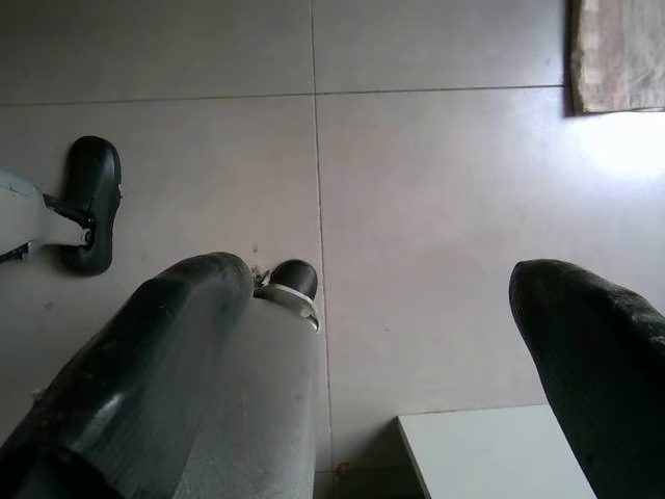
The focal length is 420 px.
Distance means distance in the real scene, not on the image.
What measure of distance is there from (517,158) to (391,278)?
0.849ft

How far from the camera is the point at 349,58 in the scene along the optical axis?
0.594 m

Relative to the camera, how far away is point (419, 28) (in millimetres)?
593

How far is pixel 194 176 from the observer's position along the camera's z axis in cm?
59.8

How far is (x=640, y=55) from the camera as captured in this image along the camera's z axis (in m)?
0.607

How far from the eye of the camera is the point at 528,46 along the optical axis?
60.4cm

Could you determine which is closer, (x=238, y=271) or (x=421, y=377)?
(x=238, y=271)

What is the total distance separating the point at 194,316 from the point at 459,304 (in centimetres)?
61.0

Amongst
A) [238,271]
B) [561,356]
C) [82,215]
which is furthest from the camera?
[82,215]

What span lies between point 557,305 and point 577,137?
650 mm

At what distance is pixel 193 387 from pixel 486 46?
660mm

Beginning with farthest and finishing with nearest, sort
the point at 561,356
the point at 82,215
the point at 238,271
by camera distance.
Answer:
the point at 82,215 → the point at 238,271 → the point at 561,356

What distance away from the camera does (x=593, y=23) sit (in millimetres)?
597

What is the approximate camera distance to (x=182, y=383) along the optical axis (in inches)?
2.69

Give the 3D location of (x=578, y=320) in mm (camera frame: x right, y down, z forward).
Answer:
(44, 14, 75)

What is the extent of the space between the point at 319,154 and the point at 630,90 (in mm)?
466

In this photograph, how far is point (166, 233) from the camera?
603mm

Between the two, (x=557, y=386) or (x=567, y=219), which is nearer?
(x=557, y=386)

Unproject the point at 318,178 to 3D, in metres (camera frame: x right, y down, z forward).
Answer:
(-0.023, -0.097, 0.610)

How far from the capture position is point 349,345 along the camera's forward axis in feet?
2.097

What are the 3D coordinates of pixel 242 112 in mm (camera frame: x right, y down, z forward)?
(-130, -188, 595)

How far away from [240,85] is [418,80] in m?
0.254

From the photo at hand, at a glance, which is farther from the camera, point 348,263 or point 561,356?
point 348,263
